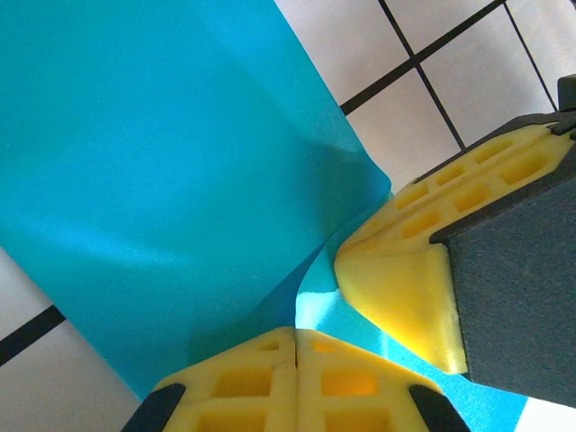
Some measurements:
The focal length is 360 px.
Query: Is the point at (567, 338) or is the point at (369, 184) the farther one from the camera? Answer in JSON.
Result: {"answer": "point at (369, 184)"}
Query: Of the point at (217, 261) and the point at (508, 117), which lies nearer to the camera? Answer in JSON.
Result: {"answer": "point at (217, 261)"}
Query: Distance of the paper seen at (163, 162) from the lens? Report lengths in cm. Answer in JSON.
Result: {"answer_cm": 8.8}
Query: Estimate depth: the point at (450, 348). Report lengths in cm. Answer in JSON.
Result: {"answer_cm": 7.9}
